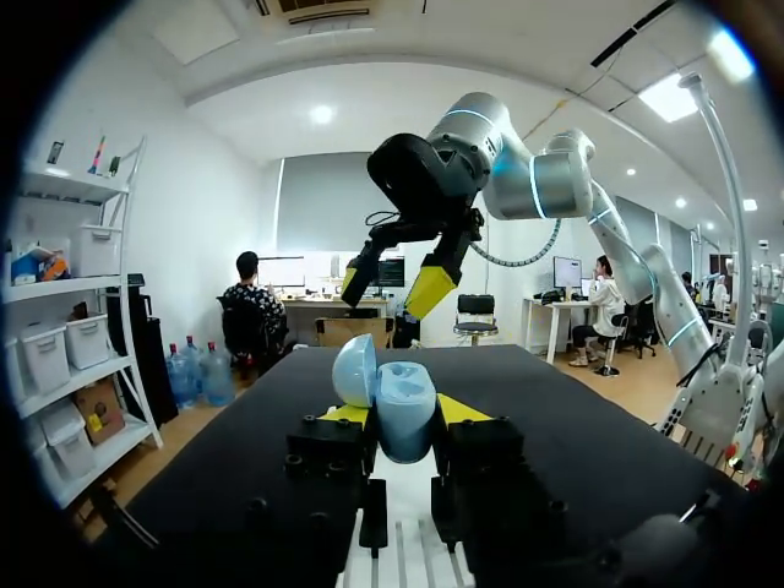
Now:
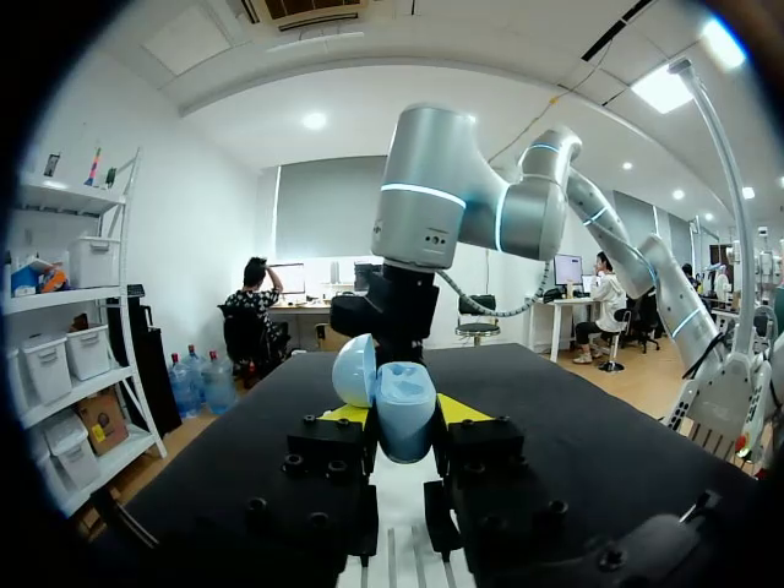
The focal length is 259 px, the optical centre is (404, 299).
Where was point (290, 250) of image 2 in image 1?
[291, 243]
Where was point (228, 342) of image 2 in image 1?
[226, 334]
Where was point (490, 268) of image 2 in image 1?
[490, 268]
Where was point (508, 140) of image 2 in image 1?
hidden
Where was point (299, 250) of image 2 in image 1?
[300, 243]
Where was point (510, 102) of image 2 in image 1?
[516, 104]
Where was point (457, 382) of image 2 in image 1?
[456, 382]
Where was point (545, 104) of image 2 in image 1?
[552, 107]
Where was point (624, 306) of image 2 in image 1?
[621, 312]
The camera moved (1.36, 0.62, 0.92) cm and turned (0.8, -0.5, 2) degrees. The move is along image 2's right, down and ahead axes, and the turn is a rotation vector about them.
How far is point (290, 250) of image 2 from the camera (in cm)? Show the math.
Same point in image 1: (291, 243)
Lens distortion: too large to triangulate
Depth by eye ≈ 277.2 cm
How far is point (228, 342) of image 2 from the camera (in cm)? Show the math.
Same point in image 1: (226, 334)
Lens distortion: too large to triangulate
Depth by eye ≈ 172.8 cm
